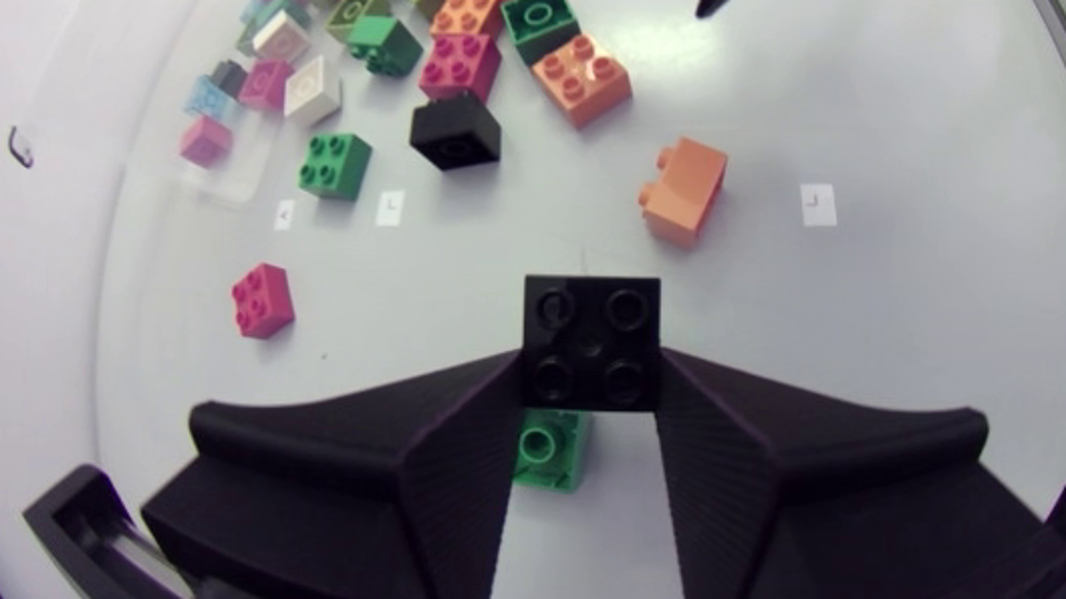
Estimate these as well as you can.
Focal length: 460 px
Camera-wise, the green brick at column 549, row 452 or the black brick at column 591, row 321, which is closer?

The black brick

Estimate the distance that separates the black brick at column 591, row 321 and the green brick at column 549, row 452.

7.4 centimetres

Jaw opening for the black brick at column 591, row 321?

3.2 centimetres

